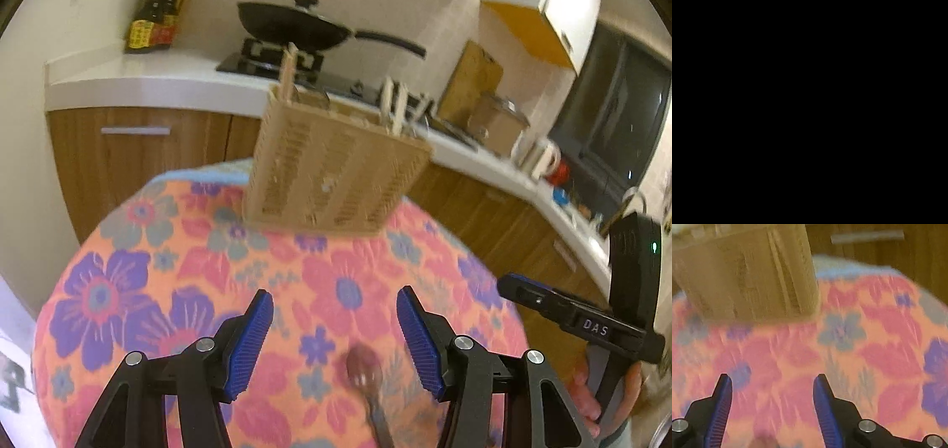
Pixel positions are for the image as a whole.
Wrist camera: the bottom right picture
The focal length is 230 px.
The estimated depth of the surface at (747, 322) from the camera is 317 mm.
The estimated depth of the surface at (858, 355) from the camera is 257 mm.
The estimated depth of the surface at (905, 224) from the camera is 380 mm.
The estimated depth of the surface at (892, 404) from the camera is 212 mm.
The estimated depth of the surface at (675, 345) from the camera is 323 mm.
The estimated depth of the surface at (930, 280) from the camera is 465 mm.
